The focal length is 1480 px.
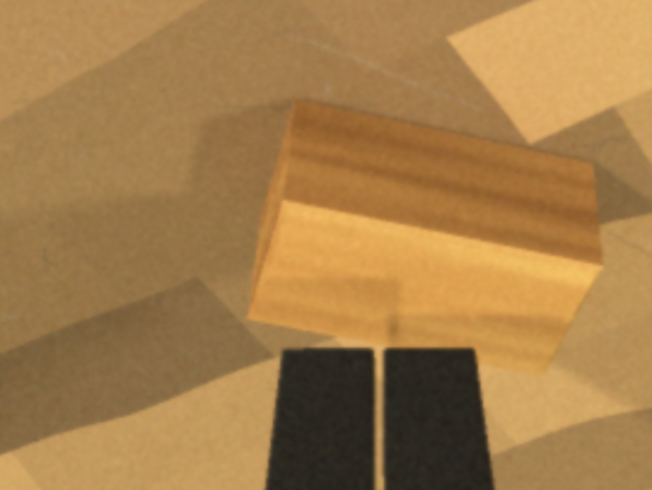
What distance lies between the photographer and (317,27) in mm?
145

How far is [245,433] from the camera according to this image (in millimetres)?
194

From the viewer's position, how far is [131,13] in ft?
0.475

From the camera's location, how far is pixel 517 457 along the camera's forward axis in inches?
7.64

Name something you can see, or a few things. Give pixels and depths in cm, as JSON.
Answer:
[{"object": "block", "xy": [426, 240], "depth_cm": 14.3}]

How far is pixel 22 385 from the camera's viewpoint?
0.189 meters

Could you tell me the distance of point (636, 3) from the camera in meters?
0.140
